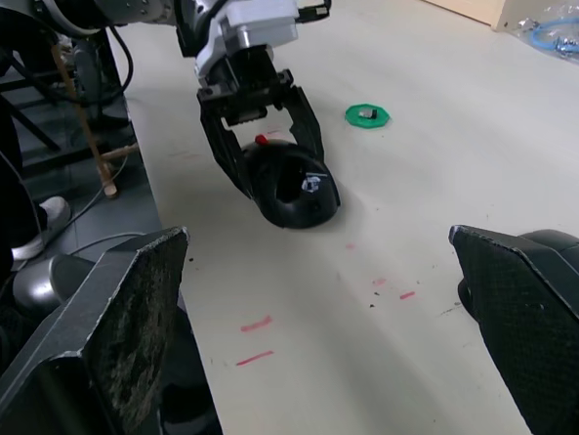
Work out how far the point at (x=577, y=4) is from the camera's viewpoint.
~61.7 centimetres

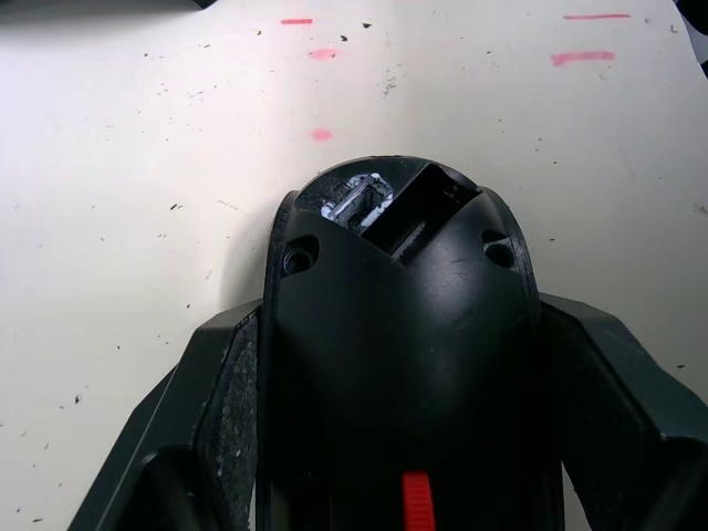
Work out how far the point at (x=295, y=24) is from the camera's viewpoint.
~16.7 centimetres

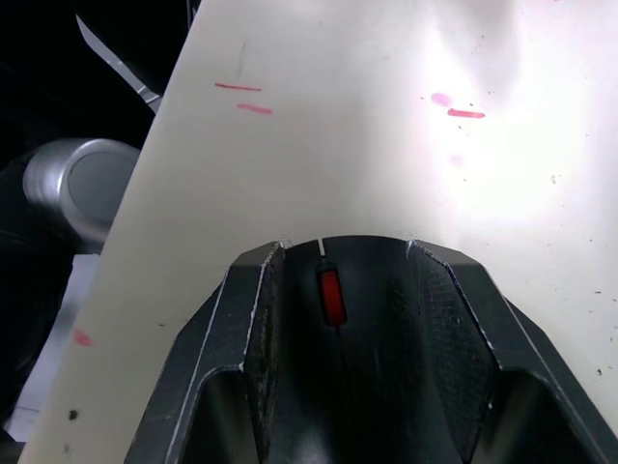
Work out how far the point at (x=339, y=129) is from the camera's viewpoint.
~14.7 centimetres

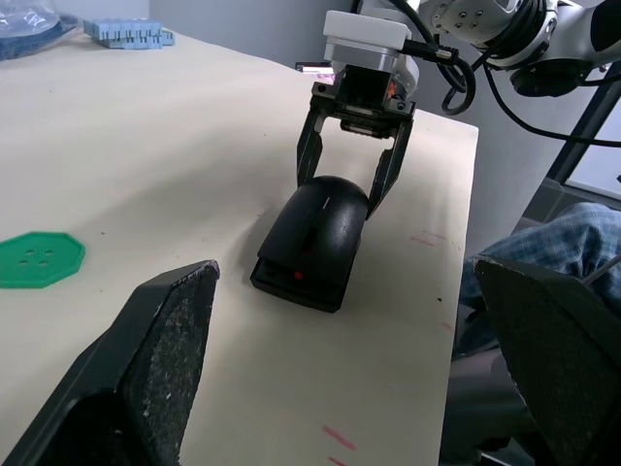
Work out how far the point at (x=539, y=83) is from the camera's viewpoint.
~35.2 centimetres

